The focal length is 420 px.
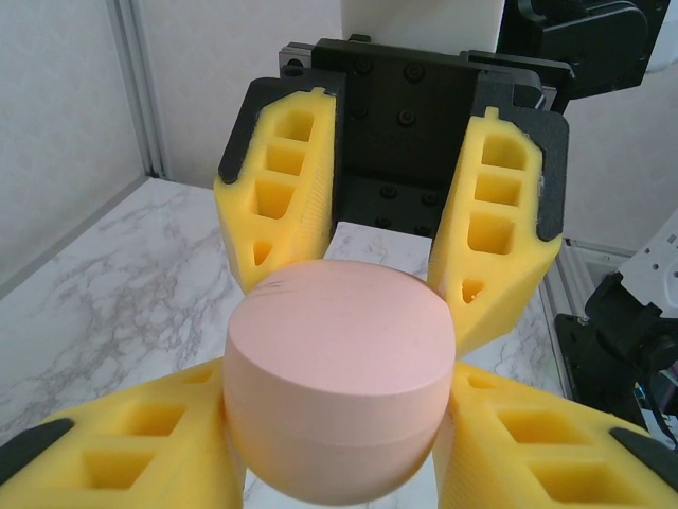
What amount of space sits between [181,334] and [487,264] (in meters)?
0.481

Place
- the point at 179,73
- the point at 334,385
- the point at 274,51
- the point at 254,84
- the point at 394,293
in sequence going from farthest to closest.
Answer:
the point at 179,73 → the point at 274,51 → the point at 254,84 → the point at 394,293 → the point at 334,385

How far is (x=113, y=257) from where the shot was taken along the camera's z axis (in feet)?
1.989

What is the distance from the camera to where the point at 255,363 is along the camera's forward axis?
0.210 feet

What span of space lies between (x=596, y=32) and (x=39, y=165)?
2.202 feet

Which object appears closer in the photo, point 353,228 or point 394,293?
point 394,293

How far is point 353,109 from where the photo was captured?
0.140 meters

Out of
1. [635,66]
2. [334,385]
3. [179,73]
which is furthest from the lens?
[179,73]

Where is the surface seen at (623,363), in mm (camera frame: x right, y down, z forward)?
(319, 121, 457)

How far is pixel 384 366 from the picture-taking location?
0.065m

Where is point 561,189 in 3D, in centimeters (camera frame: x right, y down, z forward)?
(5.6, -1.6, 10.1)

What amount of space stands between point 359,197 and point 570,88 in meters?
0.080

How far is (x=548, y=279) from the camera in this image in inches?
26.01

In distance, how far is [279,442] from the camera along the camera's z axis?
2.56 inches

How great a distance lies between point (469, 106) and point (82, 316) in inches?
21.35

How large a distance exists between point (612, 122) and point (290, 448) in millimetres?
741

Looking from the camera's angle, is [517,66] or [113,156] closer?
[517,66]

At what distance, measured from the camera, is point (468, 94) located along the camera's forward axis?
0.420 ft

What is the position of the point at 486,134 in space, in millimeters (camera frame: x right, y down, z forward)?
(40, -32, 109)

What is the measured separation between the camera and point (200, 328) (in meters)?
0.520

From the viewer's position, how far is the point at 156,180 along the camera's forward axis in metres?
0.784

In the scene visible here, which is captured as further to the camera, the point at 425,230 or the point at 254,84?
the point at 425,230

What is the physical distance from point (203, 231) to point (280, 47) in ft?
1.055
